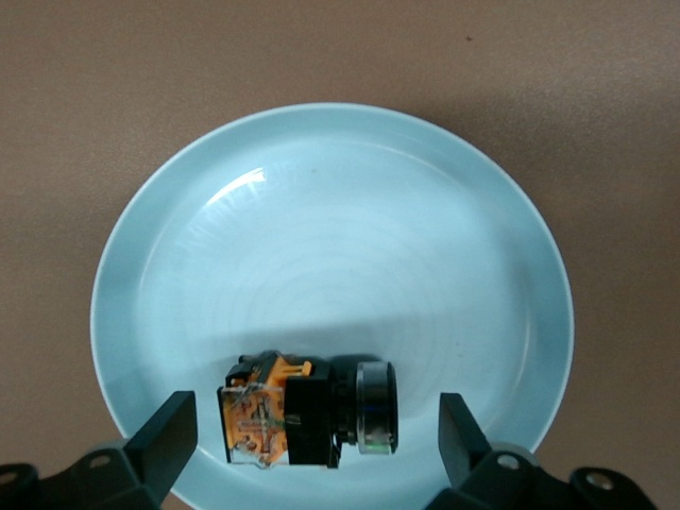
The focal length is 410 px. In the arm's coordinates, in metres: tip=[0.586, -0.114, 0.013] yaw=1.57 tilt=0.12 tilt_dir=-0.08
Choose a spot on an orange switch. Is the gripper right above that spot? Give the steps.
Orange switch: pixel (308, 411)
Going straight down, the gripper lands at: (317, 415)
Error right in the picture ~ -0.002 m
Error up in the picture ~ 0.009 m
Picture right, in the arm's axes = (cos(yaw), sin(yaw)) = (cos(1.57), sin(1.57)) = (0.001, 1.000)
Picture up, in the arm's axes = (-sin(yaw), cos(yaw)) = (-1.000, 0.001)
Move = error right * picture right + error up * picture up = -0.002 * (0.001, 1.000) + 0.009 * (-1.000, 0.001) = (-0.009, -0.002) m
Goal = tip + move = (0.586, -0.114) + (-0.009, -0.002) = (0.577, -0.116) m
Length of the move = sqrt((-0.009)**2 + (-0.002)**2) = 0.009 m
Lined up (within 0.02 m)? 0.009 < 0.02, so yes
